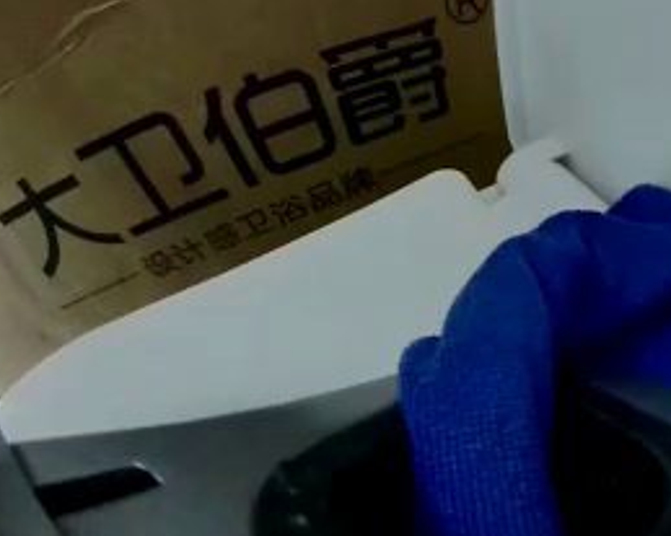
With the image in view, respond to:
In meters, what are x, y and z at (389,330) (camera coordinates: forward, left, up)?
(0.157, -0.020, -0.024)

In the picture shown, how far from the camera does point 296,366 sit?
169mm

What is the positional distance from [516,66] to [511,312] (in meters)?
0.118

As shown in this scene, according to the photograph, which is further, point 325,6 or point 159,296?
point 159,296

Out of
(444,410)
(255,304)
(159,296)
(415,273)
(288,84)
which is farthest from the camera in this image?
(159,296)

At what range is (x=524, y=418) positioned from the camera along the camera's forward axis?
6.9 centimetres

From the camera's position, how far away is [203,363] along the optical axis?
7.45 inches

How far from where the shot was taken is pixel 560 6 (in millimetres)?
97

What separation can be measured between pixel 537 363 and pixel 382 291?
94 millimetres

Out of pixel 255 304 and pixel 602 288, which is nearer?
pixel 602 288

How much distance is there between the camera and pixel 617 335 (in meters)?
0.090

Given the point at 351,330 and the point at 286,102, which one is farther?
the point at 286,102

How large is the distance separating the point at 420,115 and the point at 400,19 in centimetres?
7.5

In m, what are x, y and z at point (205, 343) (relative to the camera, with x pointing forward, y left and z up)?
(0.194, 0.059, -0.035)

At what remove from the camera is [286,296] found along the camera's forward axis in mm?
189

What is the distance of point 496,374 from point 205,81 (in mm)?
239

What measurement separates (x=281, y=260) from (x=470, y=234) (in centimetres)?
9.3

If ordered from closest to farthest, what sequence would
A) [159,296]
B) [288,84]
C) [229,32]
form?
[229,32]
[288,84]
[159,296]

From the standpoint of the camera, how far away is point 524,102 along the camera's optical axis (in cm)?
15.1

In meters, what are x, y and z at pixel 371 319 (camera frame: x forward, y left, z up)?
(0.163, -0.014, -0.021)

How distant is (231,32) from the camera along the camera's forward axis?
0.714 feet

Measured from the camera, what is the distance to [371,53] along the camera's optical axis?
236 millimetres

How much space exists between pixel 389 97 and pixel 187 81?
0.133 meters
